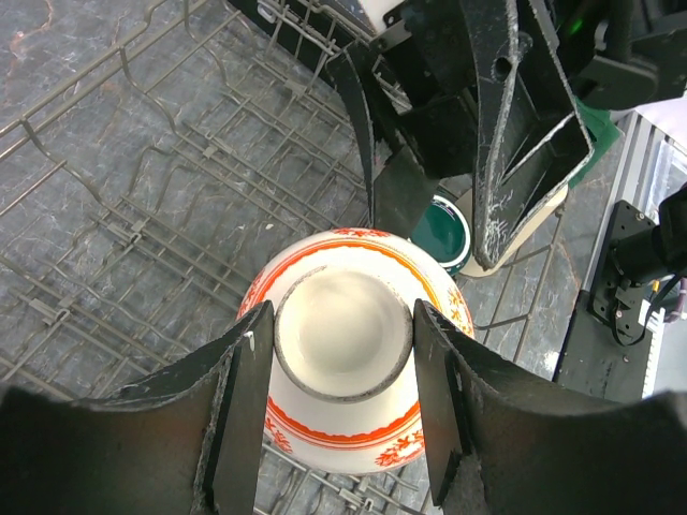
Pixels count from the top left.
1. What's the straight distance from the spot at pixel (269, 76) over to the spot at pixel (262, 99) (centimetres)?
Around 3.5 centimetres.
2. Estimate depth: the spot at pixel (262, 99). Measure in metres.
The spot at pixel (262, 99) sits about 0.471 metres away.
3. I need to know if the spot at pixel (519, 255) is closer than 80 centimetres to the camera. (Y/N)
Y.
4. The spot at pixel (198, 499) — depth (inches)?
About 2.8 inches.
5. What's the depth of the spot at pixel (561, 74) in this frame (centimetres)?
Depth: 18.4 centimetres.
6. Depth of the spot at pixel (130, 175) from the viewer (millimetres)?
The camera is 396 millimetres from the spot at pixel (130, 175).
